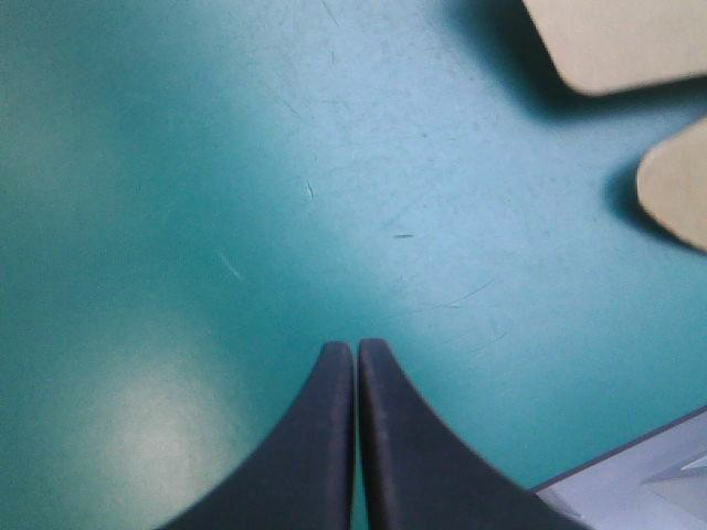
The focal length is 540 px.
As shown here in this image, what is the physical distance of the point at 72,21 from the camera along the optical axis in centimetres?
28.3

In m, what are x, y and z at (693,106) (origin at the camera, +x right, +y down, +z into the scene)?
(0.164, -0.063, 0.264)

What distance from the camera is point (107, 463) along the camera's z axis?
25.5 centimetres

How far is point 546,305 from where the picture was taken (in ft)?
0.836

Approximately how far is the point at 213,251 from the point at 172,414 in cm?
7.8

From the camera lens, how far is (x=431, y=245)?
261 mm

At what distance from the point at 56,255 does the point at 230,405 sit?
112 mm

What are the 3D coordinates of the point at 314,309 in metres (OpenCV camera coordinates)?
(-0.017, 0.034, 0.259)

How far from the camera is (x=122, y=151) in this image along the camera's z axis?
27.4 centimetres

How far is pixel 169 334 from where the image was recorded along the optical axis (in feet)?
0.857

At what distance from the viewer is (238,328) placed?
26.0cm

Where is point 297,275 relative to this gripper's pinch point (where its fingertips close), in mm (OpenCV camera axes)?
(-26, -13, 142)

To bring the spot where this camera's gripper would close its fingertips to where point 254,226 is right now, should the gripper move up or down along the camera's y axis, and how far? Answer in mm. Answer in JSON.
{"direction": "up", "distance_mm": 37}

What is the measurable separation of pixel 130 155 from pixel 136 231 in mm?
39

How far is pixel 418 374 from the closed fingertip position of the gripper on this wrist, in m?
0.141

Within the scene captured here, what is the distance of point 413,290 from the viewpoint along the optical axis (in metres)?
0.258

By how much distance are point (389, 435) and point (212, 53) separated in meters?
0.245

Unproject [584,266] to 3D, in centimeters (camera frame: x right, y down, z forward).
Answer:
(11.0, 1.3, 25.7)

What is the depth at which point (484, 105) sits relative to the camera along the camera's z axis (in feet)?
0.882

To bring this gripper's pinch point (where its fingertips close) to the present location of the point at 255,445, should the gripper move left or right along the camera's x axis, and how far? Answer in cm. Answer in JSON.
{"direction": "left", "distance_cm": 4.5}

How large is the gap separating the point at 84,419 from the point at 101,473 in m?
0.026

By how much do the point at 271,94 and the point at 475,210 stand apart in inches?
4.58
